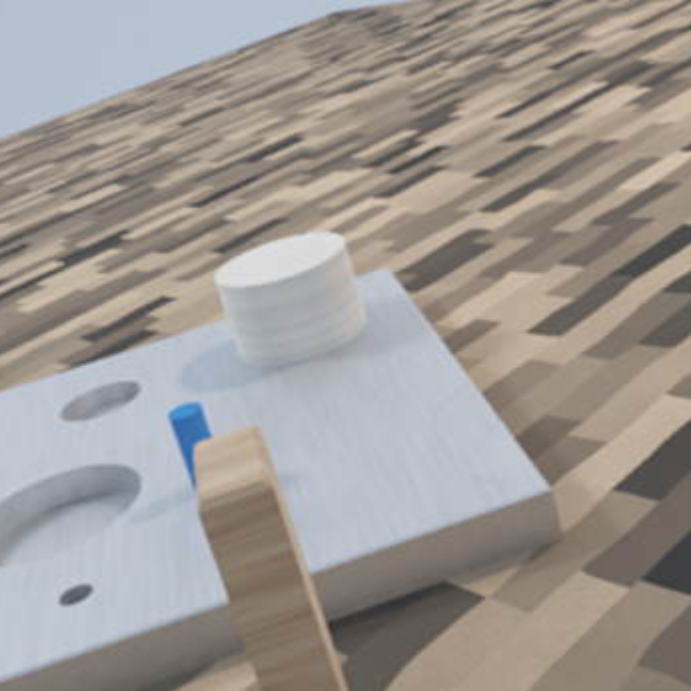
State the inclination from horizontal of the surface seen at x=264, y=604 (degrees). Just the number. 90
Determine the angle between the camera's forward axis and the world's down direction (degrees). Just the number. 69
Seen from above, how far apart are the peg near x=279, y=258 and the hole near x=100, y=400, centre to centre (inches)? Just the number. 2
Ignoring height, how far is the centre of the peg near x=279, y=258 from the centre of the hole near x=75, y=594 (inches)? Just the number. 4
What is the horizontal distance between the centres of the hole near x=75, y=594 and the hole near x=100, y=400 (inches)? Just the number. 3
